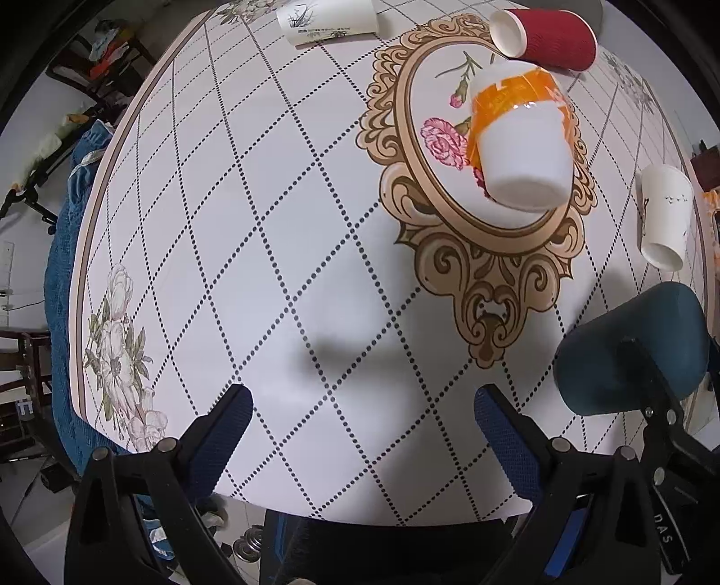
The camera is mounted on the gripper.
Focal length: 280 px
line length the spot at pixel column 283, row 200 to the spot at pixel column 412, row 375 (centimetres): 19.5
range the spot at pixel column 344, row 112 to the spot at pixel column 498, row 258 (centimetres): 21.4
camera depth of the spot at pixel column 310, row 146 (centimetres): 23.9
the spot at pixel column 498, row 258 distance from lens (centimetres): 22.3
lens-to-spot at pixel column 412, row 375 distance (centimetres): 22.3
